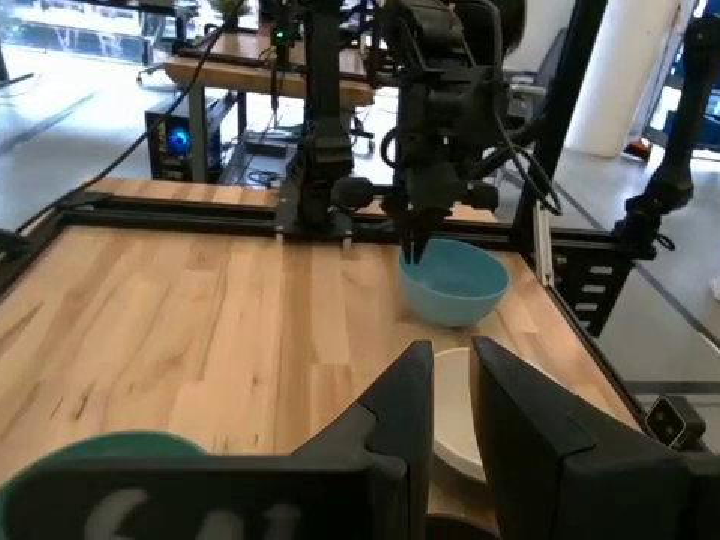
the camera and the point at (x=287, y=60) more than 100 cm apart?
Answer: yes
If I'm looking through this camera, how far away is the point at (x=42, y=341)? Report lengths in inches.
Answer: It's roughly 21.4 in from the lens.
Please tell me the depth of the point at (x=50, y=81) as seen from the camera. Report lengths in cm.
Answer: About 396.8 cm from the camera.
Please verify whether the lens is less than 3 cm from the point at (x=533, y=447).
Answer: no
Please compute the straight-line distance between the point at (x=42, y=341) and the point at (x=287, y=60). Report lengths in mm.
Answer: They're about 1623 mm apart.
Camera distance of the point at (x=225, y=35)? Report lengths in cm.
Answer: I'd estimate 241.2 cm.
